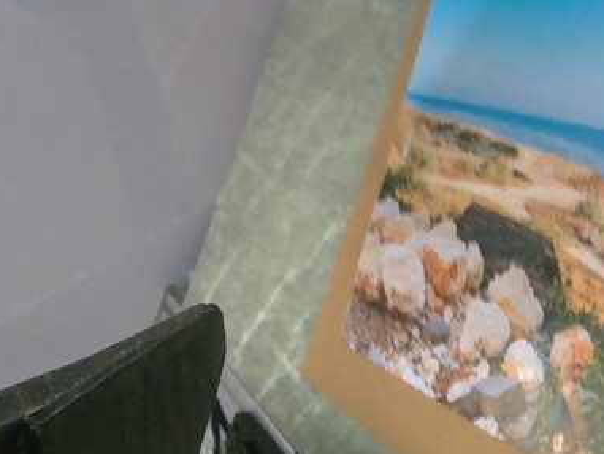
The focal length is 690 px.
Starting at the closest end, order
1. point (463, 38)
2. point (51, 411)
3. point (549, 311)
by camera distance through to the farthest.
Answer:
1. point (51, 411)
2. point (549, 311)
3. point (463, 38)

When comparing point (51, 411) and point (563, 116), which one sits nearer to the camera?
point (51, 411)

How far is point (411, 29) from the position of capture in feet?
1.756

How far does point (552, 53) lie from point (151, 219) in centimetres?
45.9

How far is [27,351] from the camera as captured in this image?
29.14 inches

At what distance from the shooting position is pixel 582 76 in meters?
0.397

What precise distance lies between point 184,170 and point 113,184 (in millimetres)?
69

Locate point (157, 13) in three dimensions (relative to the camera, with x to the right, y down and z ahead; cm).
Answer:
(-12.5, -19.1, 66.0)

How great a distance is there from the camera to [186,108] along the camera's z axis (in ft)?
2.331

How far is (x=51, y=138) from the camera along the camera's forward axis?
66.5 cm

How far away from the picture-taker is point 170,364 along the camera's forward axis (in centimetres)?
12.8

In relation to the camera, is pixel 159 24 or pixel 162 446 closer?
pixel 162 446

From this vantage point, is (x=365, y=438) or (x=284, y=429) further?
(x=284, y=429)

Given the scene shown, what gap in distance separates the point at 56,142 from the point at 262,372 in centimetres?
27.4

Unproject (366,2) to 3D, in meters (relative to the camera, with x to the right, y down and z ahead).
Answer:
(0.056, -0.190, 0.585)

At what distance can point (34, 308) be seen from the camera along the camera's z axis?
0.724 metres

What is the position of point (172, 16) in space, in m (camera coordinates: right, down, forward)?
(-0.114, -0.191, 0.667)

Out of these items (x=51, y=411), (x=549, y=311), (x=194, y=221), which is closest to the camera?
(x=51, y=411)

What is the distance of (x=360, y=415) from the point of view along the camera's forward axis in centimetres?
52.0

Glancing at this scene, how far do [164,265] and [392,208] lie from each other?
1.092 feet

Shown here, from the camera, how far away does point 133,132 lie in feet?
2.285

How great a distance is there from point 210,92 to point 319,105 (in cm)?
14.3

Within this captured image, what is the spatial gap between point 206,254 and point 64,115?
0.615 ft
